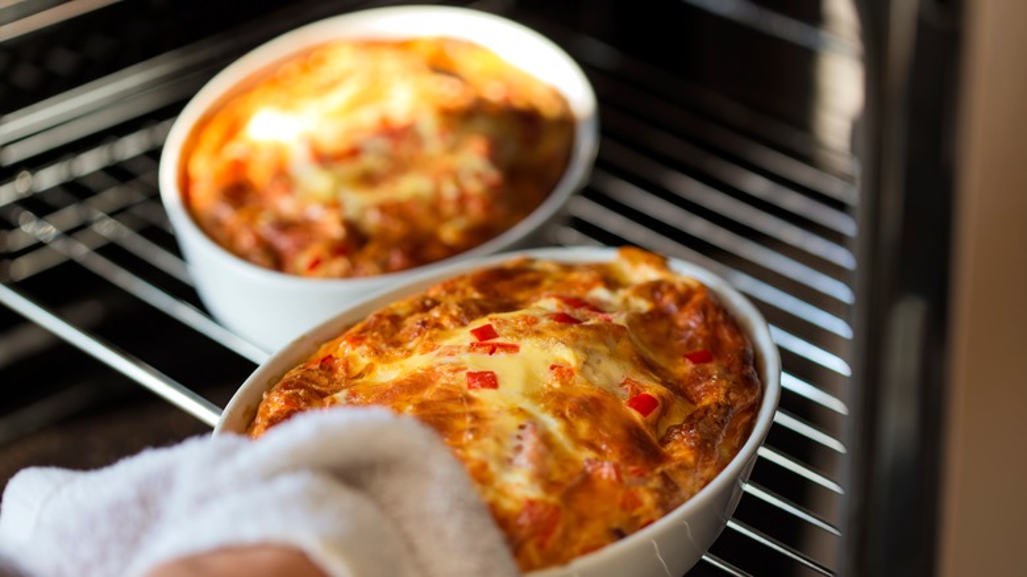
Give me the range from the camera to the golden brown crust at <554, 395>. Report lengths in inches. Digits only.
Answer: 23.6
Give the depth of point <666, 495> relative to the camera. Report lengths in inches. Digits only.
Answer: 23.1
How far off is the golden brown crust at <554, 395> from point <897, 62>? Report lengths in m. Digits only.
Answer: 0.175
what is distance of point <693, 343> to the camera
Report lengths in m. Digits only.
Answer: 0.661
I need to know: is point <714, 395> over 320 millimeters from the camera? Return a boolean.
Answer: True
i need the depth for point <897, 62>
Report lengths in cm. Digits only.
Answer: 48.0
